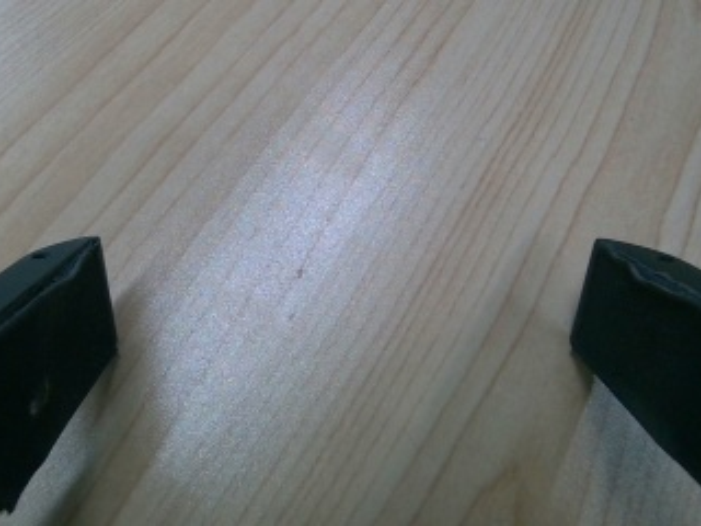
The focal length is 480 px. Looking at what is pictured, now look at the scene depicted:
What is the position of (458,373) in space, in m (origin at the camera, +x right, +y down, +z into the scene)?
(0.021, 0.022, 0.097)

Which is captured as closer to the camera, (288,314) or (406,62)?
(288,314)

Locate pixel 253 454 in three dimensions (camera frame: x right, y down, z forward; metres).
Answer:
(-0.018, 0.036, 0.088)

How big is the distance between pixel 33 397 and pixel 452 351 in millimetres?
74

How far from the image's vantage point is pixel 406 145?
0.118 metres

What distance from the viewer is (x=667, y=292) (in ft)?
0.233

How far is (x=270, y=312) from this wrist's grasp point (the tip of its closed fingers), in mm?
24

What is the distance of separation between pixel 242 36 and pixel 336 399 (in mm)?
99

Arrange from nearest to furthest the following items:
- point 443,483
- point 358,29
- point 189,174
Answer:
1. point 443,483
2. point 189,174
3. point 358,29

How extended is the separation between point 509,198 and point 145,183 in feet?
0.279

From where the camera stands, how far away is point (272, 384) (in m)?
0.093

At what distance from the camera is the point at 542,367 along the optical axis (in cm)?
9.9

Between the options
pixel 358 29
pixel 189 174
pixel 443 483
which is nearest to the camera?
pixel 443 483

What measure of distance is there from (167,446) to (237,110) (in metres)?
0.079

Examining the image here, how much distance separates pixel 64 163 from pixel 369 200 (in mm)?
73

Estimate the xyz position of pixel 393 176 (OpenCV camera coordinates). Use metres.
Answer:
(0.010, -0.021, 0.114)

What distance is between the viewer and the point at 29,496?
0.081m

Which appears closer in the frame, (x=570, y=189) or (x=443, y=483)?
(x=443, y=483)

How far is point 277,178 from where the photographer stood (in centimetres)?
11.1

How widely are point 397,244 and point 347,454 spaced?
4.5 cm

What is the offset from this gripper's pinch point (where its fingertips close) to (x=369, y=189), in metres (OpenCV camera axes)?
(0.003, -0.019, 0.000)

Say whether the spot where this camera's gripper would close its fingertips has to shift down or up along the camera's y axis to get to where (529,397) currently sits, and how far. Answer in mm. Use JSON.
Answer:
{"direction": "down", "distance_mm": 25}

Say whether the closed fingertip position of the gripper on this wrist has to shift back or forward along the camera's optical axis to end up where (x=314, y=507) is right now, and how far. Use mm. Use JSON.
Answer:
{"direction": "back", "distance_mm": 26}

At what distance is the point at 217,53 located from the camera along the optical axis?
0.408ft

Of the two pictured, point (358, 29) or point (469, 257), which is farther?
point (358, 29)

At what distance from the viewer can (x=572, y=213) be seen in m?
0.114

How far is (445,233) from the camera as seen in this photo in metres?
0.109
